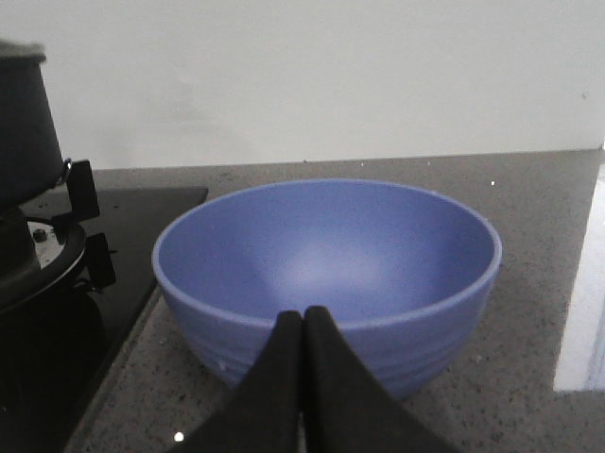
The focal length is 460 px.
How do pixel [404, 57] and pixel [456, 408] compare, which is closer to the camera?
Answer: pixel [456, 408]
For the log: distance between pixel [456, 408] and pixel [479, 140] (centimeters)?
Answer: 45.3 centimetres
camera to pixel [156, 109] longer than camera to pixel [127, 315]? True or false?
Answer: true
Which one is closer to the lens, pixel [479, 140] or pixel [576, 366], in this image?
Answer: pixel [576, 366]
Between pixel [127, 315] and pixel [404, 57], how far is it (centimeters)?
Answer: 43.1 centimetres
Need depth of pixel [435, 400] from the camera. Measure in centimeters.
Answer: 20.9 centimetres
Please give distance of pixel [576, 366] from pixel [156, 109]. Measure in centimeters.
Answer: 49.3 centimetres
